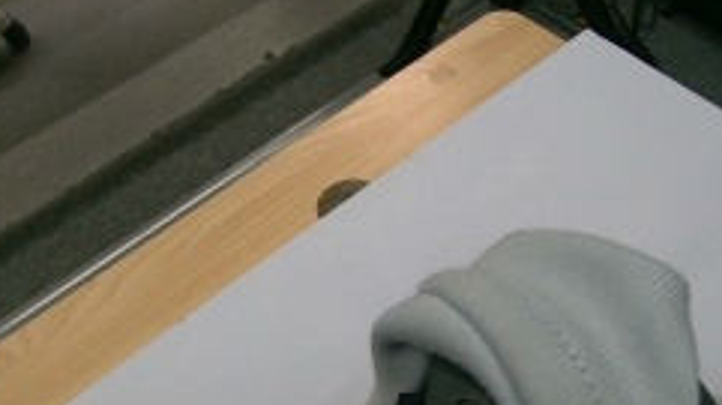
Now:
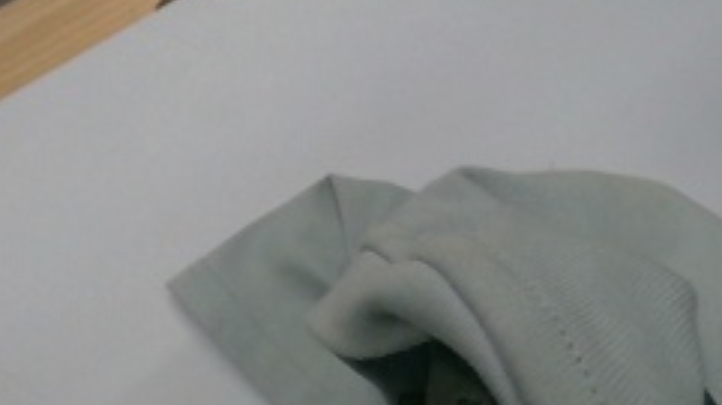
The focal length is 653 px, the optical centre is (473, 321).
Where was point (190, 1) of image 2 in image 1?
[345, 209]
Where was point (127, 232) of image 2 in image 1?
[315, 398]
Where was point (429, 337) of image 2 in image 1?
on the gripper
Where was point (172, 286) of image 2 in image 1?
out of view
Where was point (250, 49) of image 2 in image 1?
[394, 250]
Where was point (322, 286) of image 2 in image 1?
out of view
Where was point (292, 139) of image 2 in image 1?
hidden
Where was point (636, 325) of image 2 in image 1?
moved
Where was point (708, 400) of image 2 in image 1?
on the gripper
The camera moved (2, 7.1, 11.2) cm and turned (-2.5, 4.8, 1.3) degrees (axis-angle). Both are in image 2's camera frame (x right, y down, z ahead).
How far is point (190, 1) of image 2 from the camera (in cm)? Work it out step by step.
Match in image 1: (345, 209)
Lens distortion: small
Without the rotation = (345, 209) rotated by (2.5, -4.8, -1.3) degrees = (283, 180)
Disparity in y = 180 - 1 = 179 px
Pixels from centre = 180 - 321 = -141 px
Depth = (focal length · move down - pixels from centre · move ahead) / disparity = (653 · 7.1 - (-141) · 11.2) / 179 = (4636.3 - (-1579.2)) / 179 = 6215.5 / 179 = 34.7 cm
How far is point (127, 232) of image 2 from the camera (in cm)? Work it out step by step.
Match in image 1: (315, 398)
Lens distortion: small
Without the rotation = (315, 398) rotated by (2.5, -4.8, -1.3) degrees = (258, 375)
Disparity in y = 375 - 232 = 143 px
Pixels from centre = 375 - 321 = 54 px
Depth = (focal length · move down - pixels from centre · move ahead) / disparity = (653 · 7.1 - 54 · 11.2) / 143 = (4636.3 - 604.8) / 143 = 4031.5 / 143 = 28.2 cm
